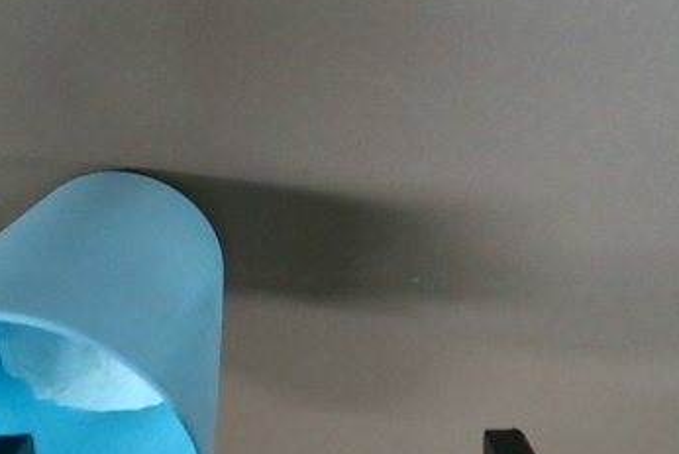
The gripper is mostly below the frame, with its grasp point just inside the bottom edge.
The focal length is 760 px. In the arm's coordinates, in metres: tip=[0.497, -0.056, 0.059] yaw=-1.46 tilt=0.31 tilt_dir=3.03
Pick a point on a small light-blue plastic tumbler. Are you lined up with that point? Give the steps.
Small light-blue plastic tumbler: pixel (75, 337)
Spot straight below the gripper: (289, 278)
Offset right in the picture ≈ -0.031 m
Offset up in the picture ≈ 0.037 m (measured parallel to the ground, though from here the point appears below the landing spot)
Picture right, in the arm's axes = (cos(yaw), sin(yaw)) = (cos(-1.46), sin(-1.46)) = (0.111, -0.994)
Picture up, in the arm's axes = (-sin(yaw), cos(yaw)) = (0.994, 0.111)
Move = offset right * picture right + offset up * picture up = -0.031 * (0.111, -0.994) + 0.037 * (0.994, 0.111) = (0.033, 0.035) m
Goal = tip + move = (0.497, -0.056) + (0.033, 0.035) = (0.530, -0.021) m
Length of the move = sqrt(0.033^2 + 0.035^2) = 0.048 m
Lined up (within 0.02 m)? 0.048 >= 0.02, so no
